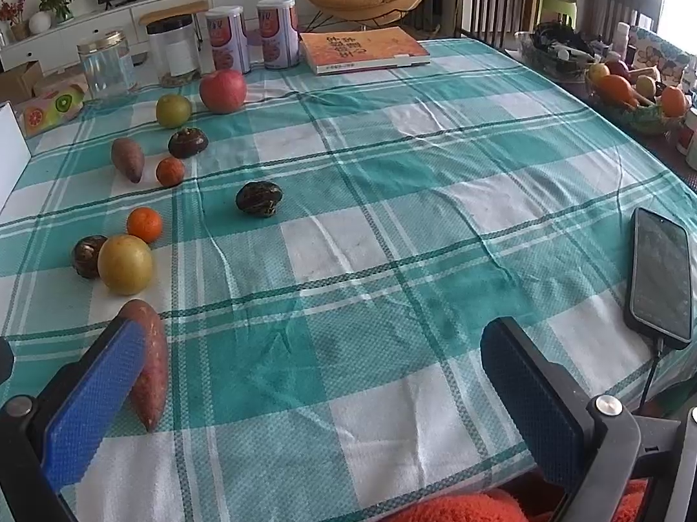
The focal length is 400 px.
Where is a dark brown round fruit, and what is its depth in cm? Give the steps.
Position in the image: (260, 196)
Opposite edges: (236, 199), (281, 199)
Apparent span = 281 - 236 = 45 px
True span: about 4.1 cm
Depth = focal length * true span / apparent span = 400 * 4.1 / 45 = 36.4 cm
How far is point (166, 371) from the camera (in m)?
0.238
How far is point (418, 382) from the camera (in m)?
0.230
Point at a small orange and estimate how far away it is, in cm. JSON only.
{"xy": [145, 222], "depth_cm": 33.8}
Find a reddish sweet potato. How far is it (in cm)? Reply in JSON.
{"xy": [148, 391], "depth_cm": 21.2}
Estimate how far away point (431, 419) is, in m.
0.209
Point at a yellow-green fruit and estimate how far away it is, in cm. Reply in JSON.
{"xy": [123, 261], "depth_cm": 28.6}
